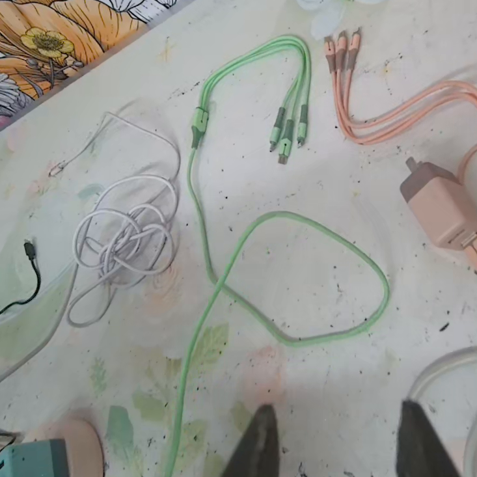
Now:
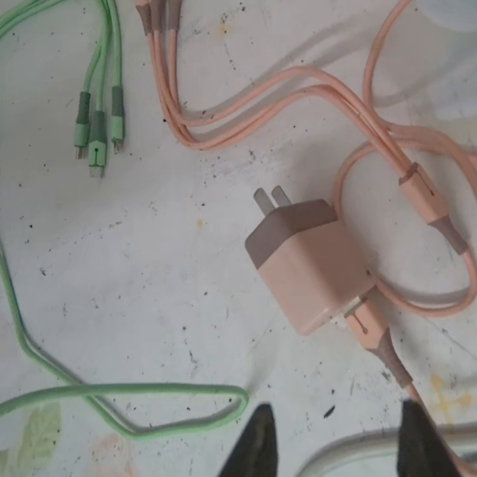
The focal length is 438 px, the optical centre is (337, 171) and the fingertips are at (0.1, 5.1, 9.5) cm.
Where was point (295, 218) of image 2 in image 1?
[436, 170]
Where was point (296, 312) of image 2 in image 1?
[433, 226]
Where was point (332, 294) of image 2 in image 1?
[462, 215]
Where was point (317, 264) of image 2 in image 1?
[452, 197]
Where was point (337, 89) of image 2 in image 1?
[471, 92]
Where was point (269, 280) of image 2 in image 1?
[415, 207]
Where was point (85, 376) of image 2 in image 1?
[253, 302]
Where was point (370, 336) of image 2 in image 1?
out of view
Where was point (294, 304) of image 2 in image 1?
[432, 221]
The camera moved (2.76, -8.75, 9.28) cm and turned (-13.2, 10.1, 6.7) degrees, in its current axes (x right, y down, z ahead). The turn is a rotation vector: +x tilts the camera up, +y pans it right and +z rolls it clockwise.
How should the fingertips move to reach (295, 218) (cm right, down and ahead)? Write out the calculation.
In image 1: (436, 170)
Lens distortion: small
With the camera's turn undone = (436, 170) rotated by (13.2, -10.1, -6.7) degrees = (352, 61)
Shift in y = 61 - 218 = -157 px
Pixels from centre = 61 - 171 = -110 px
Depth = (focal length * move down - pixels from centre * move ahead) / shift = (438 * (-8.75) - (-110) * 9.28) / (-157) = (-3832.5 - (-1020.8)) / (-157) = -2811.7 / (-157) = 17.9 cm
Right of the camera = (x - centre x) * depth / focal length = (295 - 337) * 17.9 / 438 = -1.7 cm
Down from the camera = (y - centre y) * depth / focal length = (218 - 171) * 17.9 / 438 = 1.9 cm
Offset = (right, down, depth) - fingertips = (-1.7, 1.9, 17.9) - (0.1, 5.1, 9.5) = (-1.8, -3.2, 8.4) cm
Is that point where the fingertips would close? no
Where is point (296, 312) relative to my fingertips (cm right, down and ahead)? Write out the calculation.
In image 1: (433, 226)
Lens distortion: small
With the camera's turn undone = (433, 226) rotated by (13.2, -10.1, -6.7) degrees = (354, 118)
Shift in y = 118 - 312 = -194 px
Pixels from centre = 118 - 171 = -53 px
Depth = (focal length * move down - pixels from centre * move ahead) / shift = (438 * (-8.75) - (-53) * 9.28) / (-194) = (-3832.5 - (-491.84)) / (-194) = -3340.66 / (-194) = 17.2 cm
Right of the camera ≈ -1.6 cm
Down from the camera ≈ 5.1 cm
Offset = (right, down, depth) - fingertips = (-1.6, 5.1, 17.2) - (0.1, 5.1, 9.5) = (-1.7, 0.0, 7.7) cm
Is that point where the fingertips would close? no
